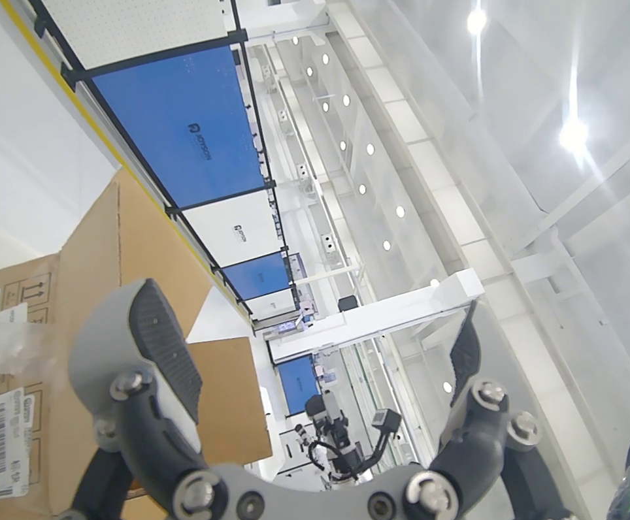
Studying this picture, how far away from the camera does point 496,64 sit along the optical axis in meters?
4.557

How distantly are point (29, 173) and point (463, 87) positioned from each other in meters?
5.781

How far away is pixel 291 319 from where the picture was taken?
608.2cm

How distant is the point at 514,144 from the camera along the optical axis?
4569 millimetres

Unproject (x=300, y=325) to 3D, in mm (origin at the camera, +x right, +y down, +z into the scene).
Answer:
(-265, 1276, 6049)

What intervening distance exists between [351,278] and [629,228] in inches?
193.57

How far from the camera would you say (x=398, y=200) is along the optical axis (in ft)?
22.278

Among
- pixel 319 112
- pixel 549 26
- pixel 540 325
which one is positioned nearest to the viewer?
pixel 549 26

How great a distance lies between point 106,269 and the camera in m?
0.248

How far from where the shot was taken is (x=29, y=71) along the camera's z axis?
1.585 metres

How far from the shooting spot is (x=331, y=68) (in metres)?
7.943

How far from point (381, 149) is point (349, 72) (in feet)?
6.773

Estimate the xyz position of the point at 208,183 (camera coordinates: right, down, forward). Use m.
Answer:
(-1.016, -0.730, 3.030)

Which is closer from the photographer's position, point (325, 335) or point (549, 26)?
point (549, 26)

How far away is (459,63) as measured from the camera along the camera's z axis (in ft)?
16.746

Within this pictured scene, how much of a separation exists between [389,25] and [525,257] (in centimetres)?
512.6

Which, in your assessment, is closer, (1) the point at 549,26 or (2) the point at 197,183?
(2) the point at 197,183

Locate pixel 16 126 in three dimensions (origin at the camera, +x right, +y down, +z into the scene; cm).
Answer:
(-136.3, -61.1, 139.3)

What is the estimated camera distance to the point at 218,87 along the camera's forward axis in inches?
91.32

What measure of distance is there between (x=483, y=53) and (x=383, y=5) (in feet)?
8.974

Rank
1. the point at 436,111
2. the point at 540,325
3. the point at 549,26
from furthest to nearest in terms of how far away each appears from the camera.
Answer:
the point at 436,111 → the point at 540,325 → the point at 549,26

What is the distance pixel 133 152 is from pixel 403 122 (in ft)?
16.792

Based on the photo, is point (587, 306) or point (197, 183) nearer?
point (197, 183)
